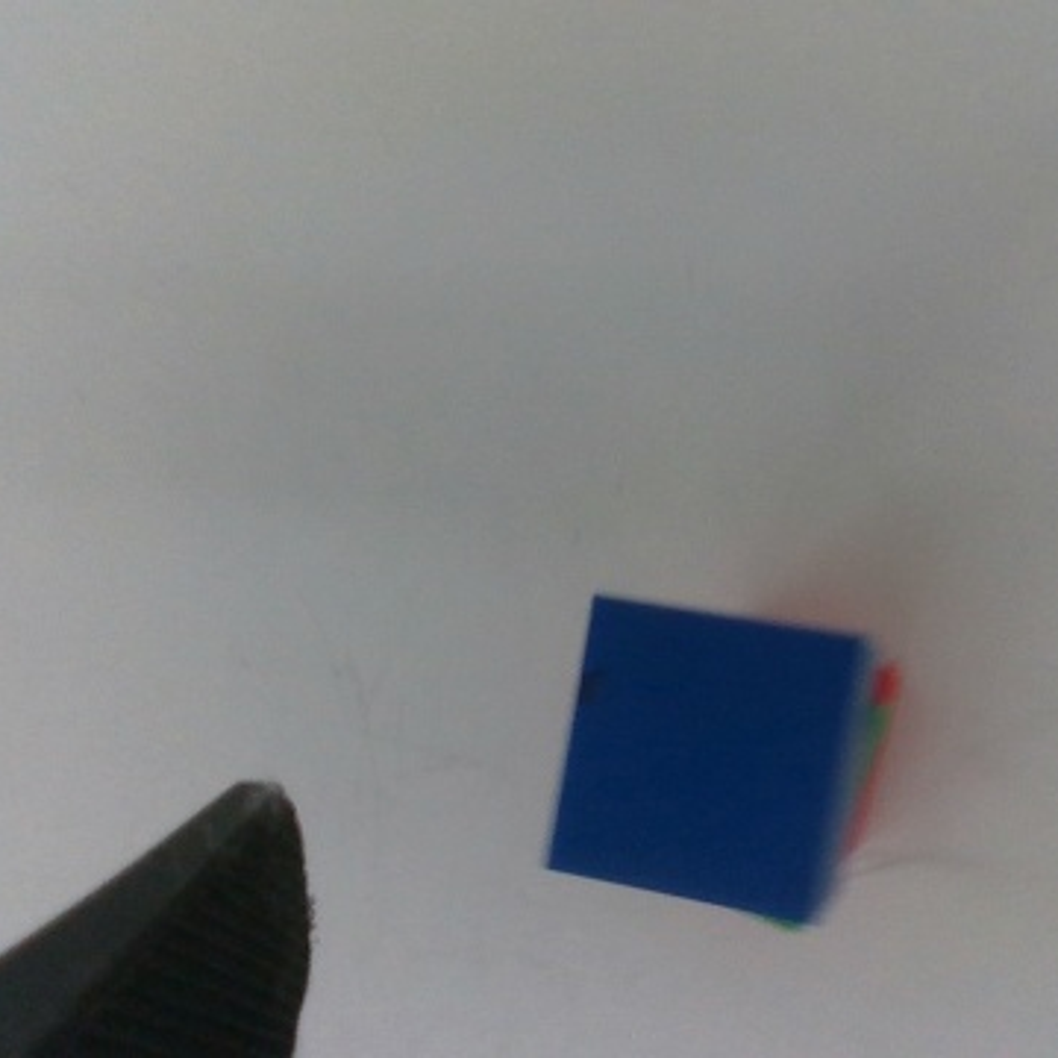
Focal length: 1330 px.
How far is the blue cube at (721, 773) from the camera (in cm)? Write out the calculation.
True size ≈ 5.0 cm
Endpoints: (699, 899), (750, 619)
Size in pixels = √((750 - 699)² + (899 - 619)²) = 285 px
Depth = focal length · true size / size in pixels = 1330 · 5.0 / 285 = 23.3 cm
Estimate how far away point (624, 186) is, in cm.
41.1
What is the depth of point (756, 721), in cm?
23.5
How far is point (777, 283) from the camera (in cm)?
39.9
